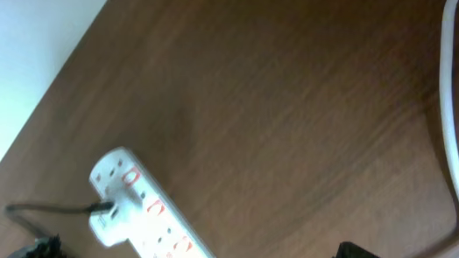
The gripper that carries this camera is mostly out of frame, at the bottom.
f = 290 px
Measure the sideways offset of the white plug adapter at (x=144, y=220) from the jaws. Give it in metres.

Left: 0.07 metres

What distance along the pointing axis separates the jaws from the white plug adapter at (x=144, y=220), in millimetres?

Around 202 millimetres

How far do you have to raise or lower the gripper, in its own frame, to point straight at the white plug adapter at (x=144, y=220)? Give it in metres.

Down: 0.15 metres

